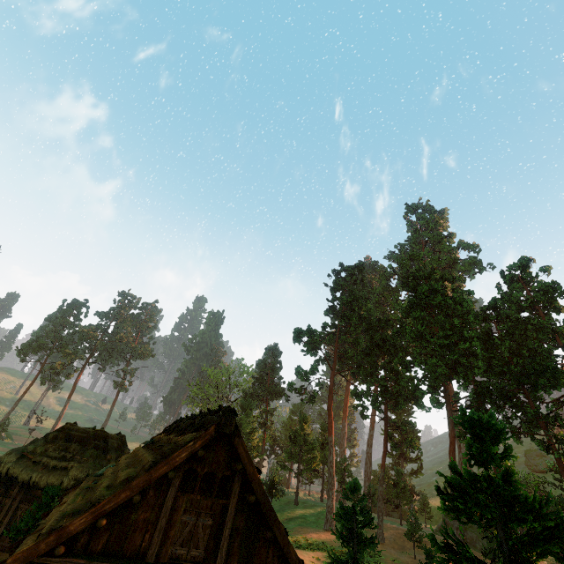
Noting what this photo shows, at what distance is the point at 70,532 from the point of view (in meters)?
7.25

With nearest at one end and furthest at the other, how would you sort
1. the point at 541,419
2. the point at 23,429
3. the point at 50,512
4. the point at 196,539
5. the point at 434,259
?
the point at 196,539
the point at 50,512
the point at 541,419
the point at 434,259
the point at 23,429

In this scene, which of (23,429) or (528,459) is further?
(23,429)

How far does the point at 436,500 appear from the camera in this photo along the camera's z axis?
51750 mm

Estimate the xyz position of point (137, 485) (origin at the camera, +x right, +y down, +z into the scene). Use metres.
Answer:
(-4.20, 5.93, 8.23)

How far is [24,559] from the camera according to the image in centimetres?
675

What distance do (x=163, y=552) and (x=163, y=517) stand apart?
86cm

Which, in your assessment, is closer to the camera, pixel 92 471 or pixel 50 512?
pixel 50 512

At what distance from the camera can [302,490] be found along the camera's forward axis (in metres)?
60.7

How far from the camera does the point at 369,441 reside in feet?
166

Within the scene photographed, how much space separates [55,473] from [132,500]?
1405 centimetres

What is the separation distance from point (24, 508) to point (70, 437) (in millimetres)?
3904

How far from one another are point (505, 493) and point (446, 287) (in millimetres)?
26799

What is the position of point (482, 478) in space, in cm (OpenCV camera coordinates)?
(691, 676, 972)

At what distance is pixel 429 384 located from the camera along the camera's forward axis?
1256 inches

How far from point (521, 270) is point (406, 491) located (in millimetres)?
31530

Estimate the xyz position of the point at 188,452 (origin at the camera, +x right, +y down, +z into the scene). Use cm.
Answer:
(-303, 551, 911)

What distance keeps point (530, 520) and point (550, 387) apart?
70.6 feet

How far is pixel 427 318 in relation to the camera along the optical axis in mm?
31156

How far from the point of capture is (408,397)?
106ft

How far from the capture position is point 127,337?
7056cm

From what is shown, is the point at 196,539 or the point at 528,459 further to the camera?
the point at 528,459

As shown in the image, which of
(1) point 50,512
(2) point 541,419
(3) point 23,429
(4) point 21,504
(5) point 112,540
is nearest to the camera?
(5) point 112,540
